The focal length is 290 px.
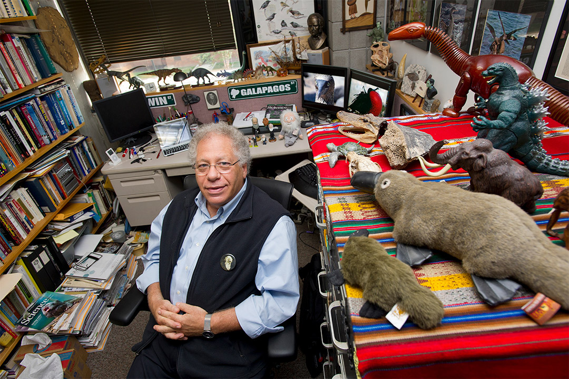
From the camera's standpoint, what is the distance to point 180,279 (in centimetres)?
128

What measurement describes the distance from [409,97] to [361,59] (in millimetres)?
1025

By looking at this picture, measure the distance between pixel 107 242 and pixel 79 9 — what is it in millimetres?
2506

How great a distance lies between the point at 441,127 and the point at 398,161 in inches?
15.2

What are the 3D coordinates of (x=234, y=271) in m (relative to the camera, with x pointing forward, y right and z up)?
(1.21, -0.21, -0.34)

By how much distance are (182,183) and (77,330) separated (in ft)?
4.71

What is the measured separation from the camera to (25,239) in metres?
1.92

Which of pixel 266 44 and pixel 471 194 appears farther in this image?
pixel 266 44

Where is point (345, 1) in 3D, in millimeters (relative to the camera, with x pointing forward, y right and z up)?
(2674, 564, 1730)

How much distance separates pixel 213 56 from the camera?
3428 millimetres

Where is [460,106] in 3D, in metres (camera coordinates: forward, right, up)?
(1.35, 0.81, 0.39)

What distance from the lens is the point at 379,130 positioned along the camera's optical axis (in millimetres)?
1298

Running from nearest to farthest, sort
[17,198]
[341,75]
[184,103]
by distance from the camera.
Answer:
[17,198] → [341,75] → [184,103]

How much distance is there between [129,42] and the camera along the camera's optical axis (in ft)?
10.8

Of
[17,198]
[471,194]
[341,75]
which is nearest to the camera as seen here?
[471,194]

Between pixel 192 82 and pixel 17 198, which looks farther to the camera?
pixel 192 82

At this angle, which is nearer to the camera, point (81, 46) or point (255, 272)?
point (255, 272)

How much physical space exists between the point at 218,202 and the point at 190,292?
401 millimetres

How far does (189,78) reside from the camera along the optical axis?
133 inches

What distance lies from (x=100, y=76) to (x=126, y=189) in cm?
135

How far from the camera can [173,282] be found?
1312mm

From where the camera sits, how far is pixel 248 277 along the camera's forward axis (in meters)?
1.21

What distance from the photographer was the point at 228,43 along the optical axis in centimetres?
337
